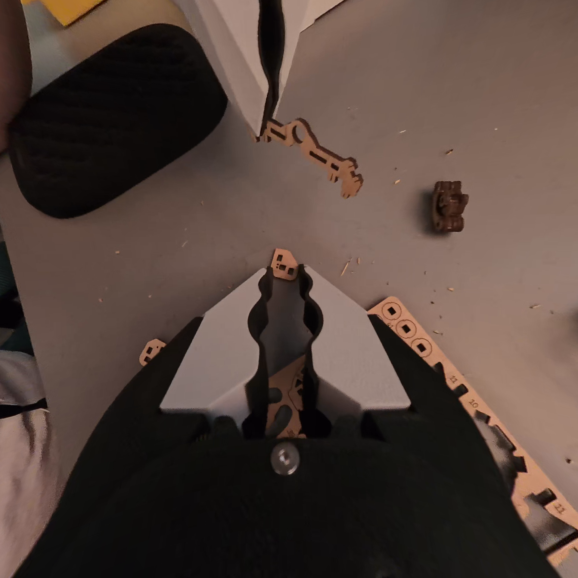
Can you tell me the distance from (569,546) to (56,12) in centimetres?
53.5

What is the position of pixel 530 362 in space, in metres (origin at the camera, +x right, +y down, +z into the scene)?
(0.126, 0.038, 0.126)

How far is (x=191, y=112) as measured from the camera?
0.598 ft

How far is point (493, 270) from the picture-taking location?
139 mm

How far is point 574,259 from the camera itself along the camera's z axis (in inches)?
5.25

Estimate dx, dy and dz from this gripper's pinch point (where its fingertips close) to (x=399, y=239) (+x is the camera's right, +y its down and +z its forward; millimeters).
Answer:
(71, -18, -2)

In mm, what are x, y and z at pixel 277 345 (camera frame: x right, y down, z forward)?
(-7, 35, 149)

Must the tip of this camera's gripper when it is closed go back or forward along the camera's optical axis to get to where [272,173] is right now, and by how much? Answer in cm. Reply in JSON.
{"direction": "forward", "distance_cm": 2.3}

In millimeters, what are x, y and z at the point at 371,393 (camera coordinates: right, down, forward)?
(23, 29, 67)

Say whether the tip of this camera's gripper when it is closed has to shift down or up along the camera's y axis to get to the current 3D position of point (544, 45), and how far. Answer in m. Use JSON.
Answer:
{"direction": "up", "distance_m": 0.152}

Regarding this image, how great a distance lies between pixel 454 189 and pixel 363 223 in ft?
0.17

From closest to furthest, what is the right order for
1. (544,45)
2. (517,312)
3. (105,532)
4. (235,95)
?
(105,532) → (235,95) → (517,312) → (544,45)

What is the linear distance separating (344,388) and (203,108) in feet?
0.71

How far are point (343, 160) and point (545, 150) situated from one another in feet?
0.46

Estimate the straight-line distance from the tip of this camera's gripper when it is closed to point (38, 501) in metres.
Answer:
0.30

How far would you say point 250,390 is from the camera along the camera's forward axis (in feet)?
0.23

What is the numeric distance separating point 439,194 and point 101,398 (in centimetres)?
24.7

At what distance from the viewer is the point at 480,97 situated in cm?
16.3

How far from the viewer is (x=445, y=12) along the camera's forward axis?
0.601ft

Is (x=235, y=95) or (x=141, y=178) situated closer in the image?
(x=235, y=95)

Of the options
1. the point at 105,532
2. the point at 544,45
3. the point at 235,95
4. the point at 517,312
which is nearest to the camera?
the point at 105,532

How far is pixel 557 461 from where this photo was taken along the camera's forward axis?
0.378 feet

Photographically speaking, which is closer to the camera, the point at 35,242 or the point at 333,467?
the point at 333,467

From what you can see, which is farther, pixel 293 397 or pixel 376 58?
pixel 376 58

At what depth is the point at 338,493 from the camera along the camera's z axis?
0.04 metres

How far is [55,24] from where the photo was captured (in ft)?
0.84

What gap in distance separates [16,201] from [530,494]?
1.311 ft
